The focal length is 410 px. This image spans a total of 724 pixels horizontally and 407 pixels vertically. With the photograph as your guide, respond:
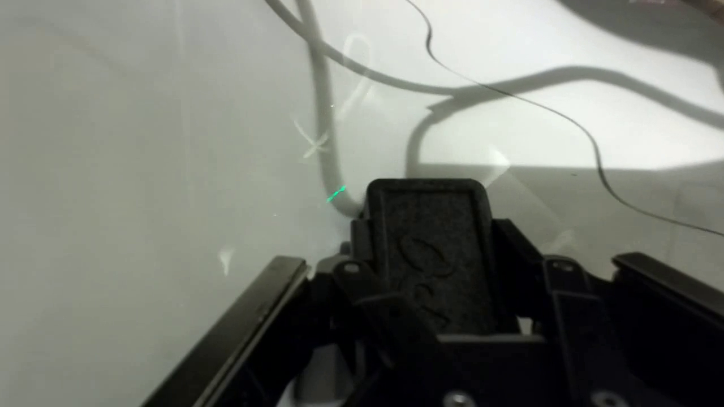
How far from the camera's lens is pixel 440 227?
15.8 cm

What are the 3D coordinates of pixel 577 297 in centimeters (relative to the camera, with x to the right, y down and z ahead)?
(5.4, 2.4, 10.4)

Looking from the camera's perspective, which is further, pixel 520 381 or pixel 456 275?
pixel 456 275

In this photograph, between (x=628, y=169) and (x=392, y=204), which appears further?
(x=628, y=169)

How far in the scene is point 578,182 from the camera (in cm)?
26.3

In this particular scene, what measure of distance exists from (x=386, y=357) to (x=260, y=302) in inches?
1.48

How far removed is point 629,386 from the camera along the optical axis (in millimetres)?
73

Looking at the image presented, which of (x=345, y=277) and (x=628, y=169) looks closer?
(x=345, y=277)

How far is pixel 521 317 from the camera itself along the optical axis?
140 mm

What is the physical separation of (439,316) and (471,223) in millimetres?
41

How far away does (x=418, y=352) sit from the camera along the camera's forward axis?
8.2cm

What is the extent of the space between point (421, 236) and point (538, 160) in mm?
151

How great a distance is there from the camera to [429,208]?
0.16 meters

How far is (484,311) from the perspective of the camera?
140 mm

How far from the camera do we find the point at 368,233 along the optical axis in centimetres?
14.8

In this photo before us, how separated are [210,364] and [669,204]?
0.30 meters

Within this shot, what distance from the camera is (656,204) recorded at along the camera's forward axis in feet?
0.88

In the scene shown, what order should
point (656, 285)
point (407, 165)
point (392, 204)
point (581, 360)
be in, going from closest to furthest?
point (581, 360)
point (656, 285)
point (392, 204)
point (407, 165)

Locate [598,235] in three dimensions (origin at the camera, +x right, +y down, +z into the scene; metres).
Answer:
(0.140, 0.019, 0.245)

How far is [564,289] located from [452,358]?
0.05 m

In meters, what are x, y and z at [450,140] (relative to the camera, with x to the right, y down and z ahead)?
(0.056, -0.040, 0.261)

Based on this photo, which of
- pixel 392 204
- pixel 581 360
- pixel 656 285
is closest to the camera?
pixel 581 360

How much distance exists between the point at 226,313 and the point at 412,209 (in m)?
0.08
